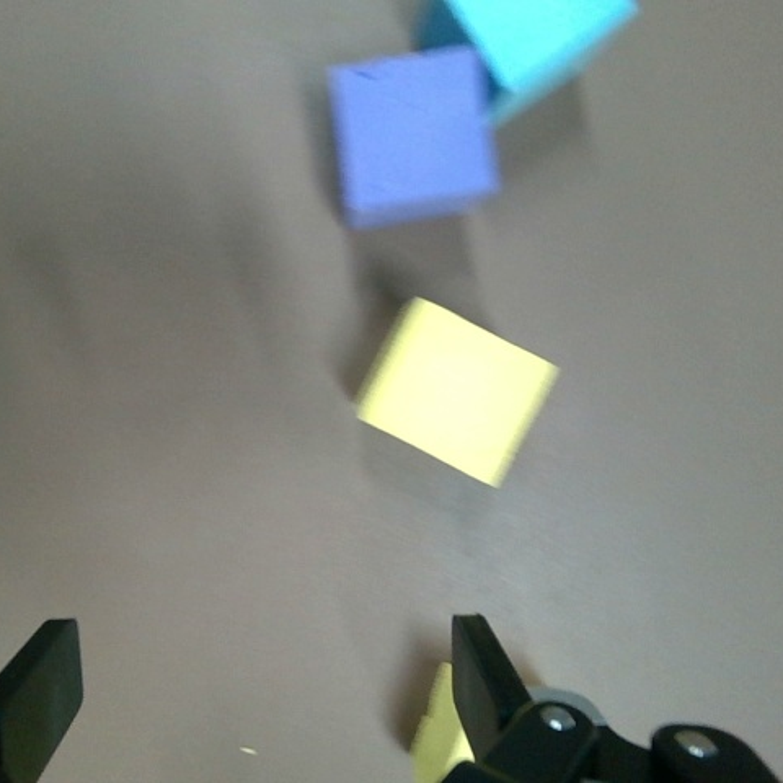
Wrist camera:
Which horizontal and vertical shift centers the end effector on the purple block at pixel 411,134? Answer: Right by 0.055 m and up by 0.156 m
How far does the yellow block at pixel 441,734 sit to either side of the jaws? Answer: Right by 0.079 m
If we only count the gripper's forward direction, how far is the purple block at pixel 411,134 from the fingertips? Answer: 0.117 m
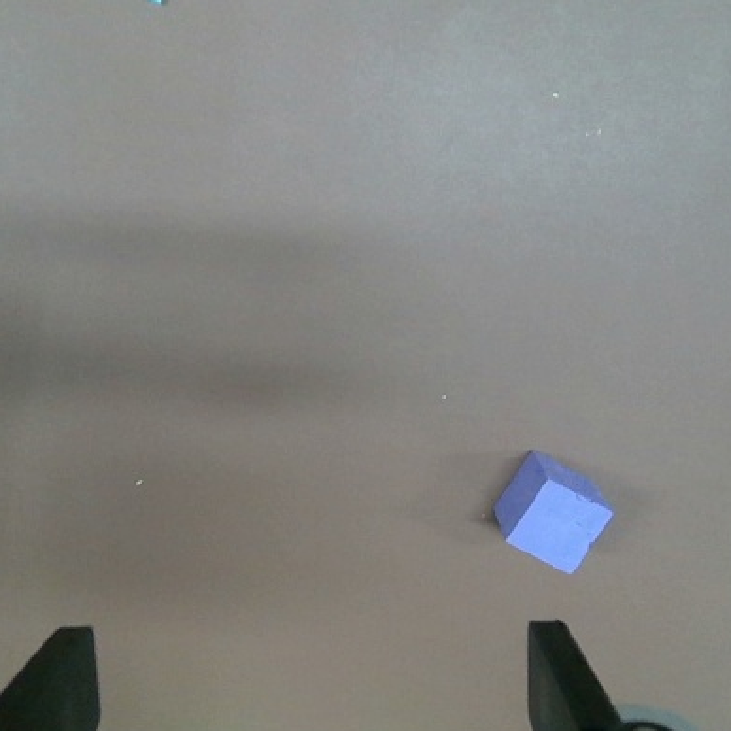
How far does the stray purple block sit to either side of the jaws? Answer: Right by 0.153 m
If we only count the gripper's forward direction, how far is the stray purple block from the fingertips? Answer: 0.363 m
